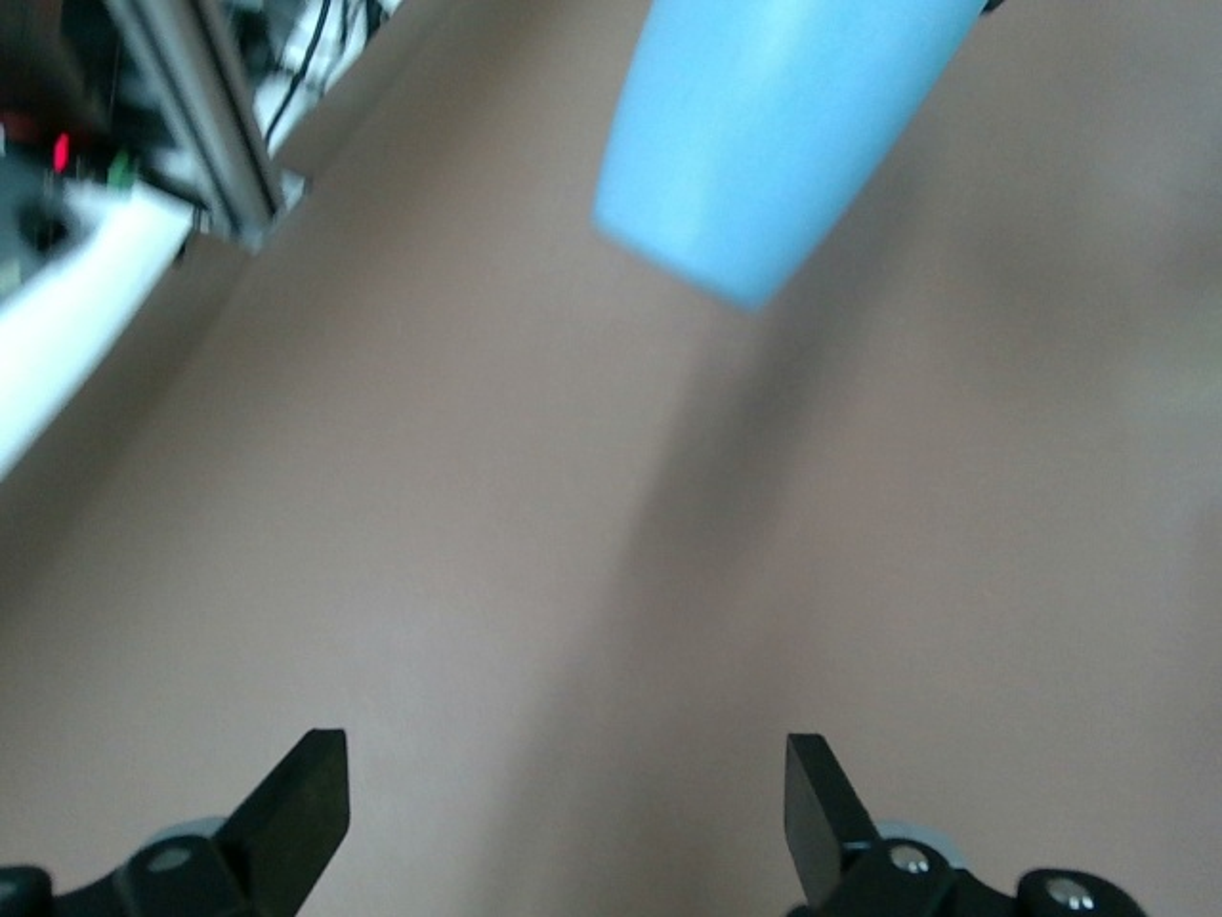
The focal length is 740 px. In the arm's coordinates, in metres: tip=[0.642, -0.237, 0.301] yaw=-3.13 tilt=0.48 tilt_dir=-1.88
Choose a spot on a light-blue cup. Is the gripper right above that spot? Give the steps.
Light-blue cup: at (760, 106)
Going straight down, the gripper lands at: (523, 751)
Offset right in the image ≈ 0.047 m
Offset up in the image ≈ 0.161 m
Image right, in the arm's axes = (cos(yaw), sin(yaw)) = (cos(-3.13), sin(-3.13)) = (-1.000, -0.012)
Image up, in the arm's axes = (-sin(yaw), cos(yaw)) = (0.012, -1.000)
Move = offset right * image right + offset up * image up = 0.047 * (-1.000, -0.012) + 0.161 * (0.012, -1.000) = (-0.045, -0.162) m
Target = tip + move = (0.642, -0.237) + (-0.045, -0.162) = (0.597, -0.399) m
Distance to move = sqrt((-0.045)^2 + (-0.162)^2) = 0.168 m
Lined up (within 0.02 m)? 0.168 >= 0.02, so no
